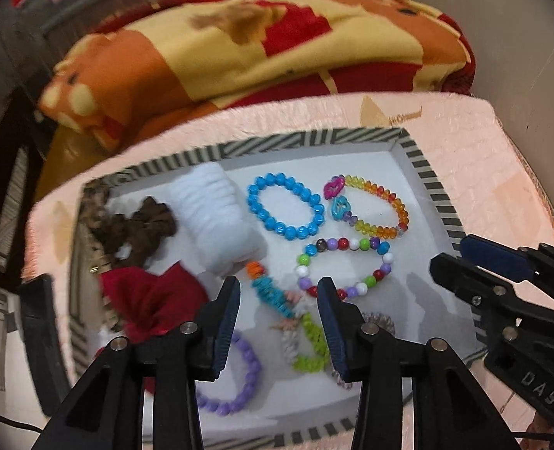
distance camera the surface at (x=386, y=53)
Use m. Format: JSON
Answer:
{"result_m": 0.20}
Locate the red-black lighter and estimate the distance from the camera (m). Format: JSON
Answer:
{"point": null, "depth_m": null}
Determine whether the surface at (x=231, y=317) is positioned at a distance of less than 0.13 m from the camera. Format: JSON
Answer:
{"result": true}
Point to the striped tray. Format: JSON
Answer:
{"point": [424, 168]}
